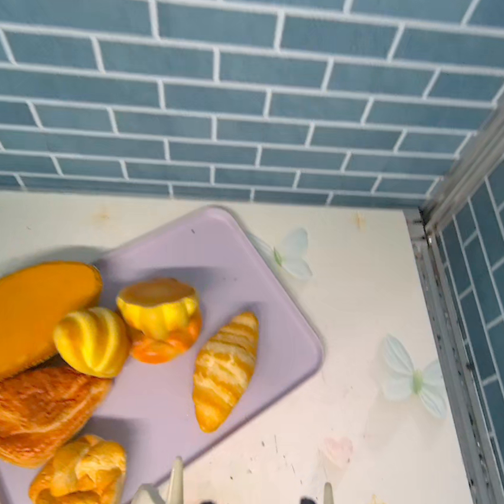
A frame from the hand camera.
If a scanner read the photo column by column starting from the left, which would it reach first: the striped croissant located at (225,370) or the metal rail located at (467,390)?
the striped croissant
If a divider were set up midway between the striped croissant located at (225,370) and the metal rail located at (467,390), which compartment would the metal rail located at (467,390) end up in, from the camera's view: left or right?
right
